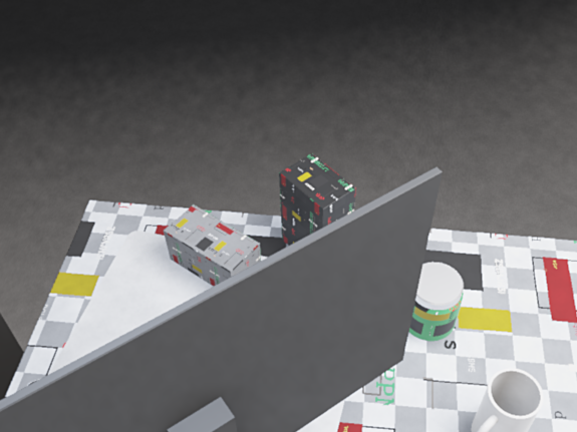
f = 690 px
the jar seen at (437, 302) camera distance: 36.9 inches
the jar seen at (437, 302) → the box seen at (210, 247) length: 13.5 inches
the mug seen at (500, 424) vs the box seen at (210, 247) farther: the box
